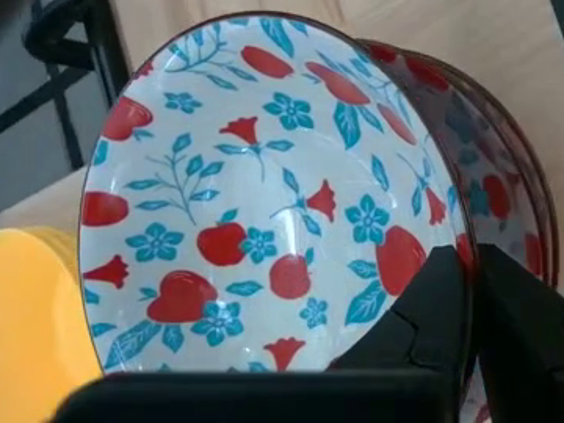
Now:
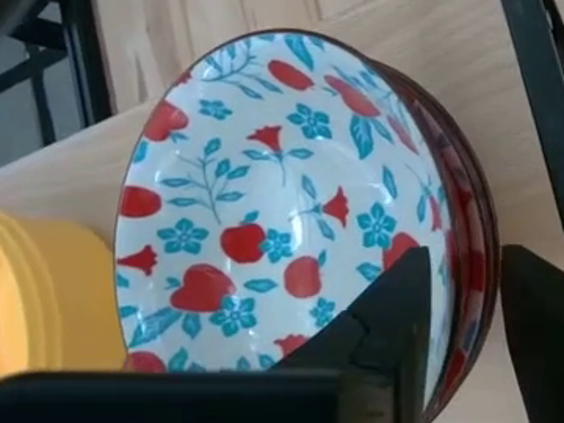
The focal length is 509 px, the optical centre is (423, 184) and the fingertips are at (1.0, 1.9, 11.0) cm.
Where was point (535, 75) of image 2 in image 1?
out of view
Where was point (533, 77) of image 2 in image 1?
out of view
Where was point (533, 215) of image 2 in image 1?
out of view
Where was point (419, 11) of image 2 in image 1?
out of view
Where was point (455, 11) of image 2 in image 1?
out of view
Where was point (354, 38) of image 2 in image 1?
[389, 32]
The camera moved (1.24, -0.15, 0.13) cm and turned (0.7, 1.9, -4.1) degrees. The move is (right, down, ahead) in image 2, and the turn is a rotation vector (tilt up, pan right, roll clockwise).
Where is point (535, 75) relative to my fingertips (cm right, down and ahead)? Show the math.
In image 1: out of view, so can't triangulate
Estimated depth ≈ 15.6 cm
Right of the camera = (x - centre x) * depth / focal length = (535 - 423) * 15.6 / 509 = 3.4 cm
Down from the camera = (y - centre y) * depth / focal length = (75 - 184) * 15.6 / 509 = -3.3 cm
From the fingertips = (right, down, depth) - fingertips = (3.4, -3.3, 15.6) - (1.0, 1.9, 11.0) = (2.4, -5.2, 4.6) cm
Between the fingers? no
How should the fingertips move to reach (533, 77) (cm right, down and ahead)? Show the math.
In image 1: out of view, so can't triangulate
Estimated depth ≈ 15.7 cm
Right of the camera = (x - centre x) * depth / focal length = (533 - 423) * 15.7 / 509 = 3.4 cm
Down from the camera = (y - centre y) * depth / focal length = (77 - 184) * 15.7 / 509 = -3.3 cm
From the fingertips = (right, down, depth) - fingertips = (3.4, -3.3, 15.7) - (1.0, 1.9, 11.0) = (2.4, -5.2, 4.7) cm
Between the fingers? no
